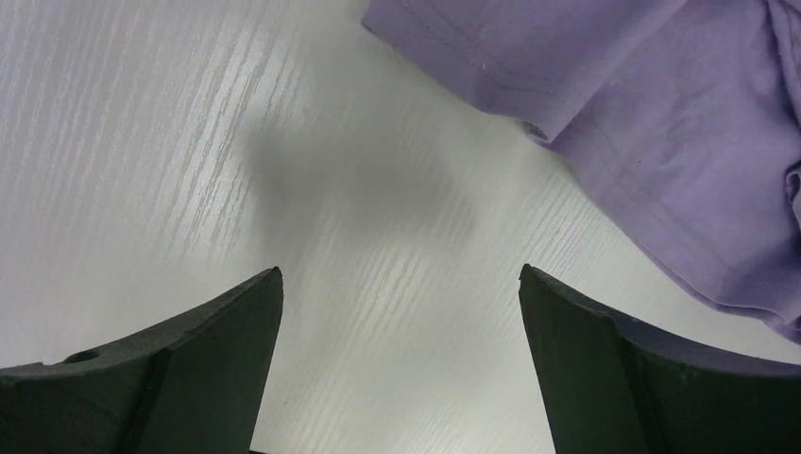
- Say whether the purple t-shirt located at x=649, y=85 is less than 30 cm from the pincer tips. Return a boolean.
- true
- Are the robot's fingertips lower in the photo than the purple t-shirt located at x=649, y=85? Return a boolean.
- true
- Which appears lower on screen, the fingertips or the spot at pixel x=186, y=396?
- the spot at pixel x=186, y=396
